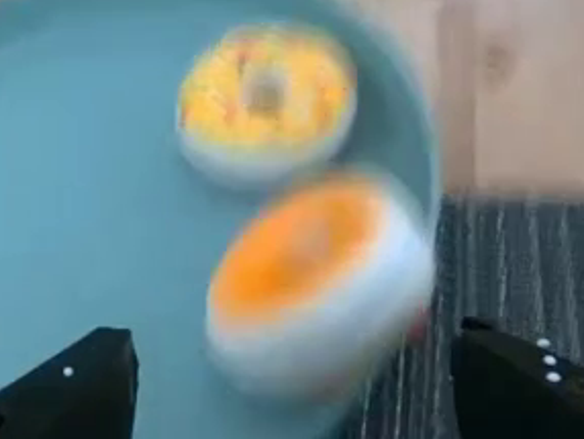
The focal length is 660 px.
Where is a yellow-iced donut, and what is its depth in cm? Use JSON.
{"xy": [264, 107], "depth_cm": 17.3}
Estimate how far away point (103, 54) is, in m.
0.218
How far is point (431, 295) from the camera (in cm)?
15.3
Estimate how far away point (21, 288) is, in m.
0.170
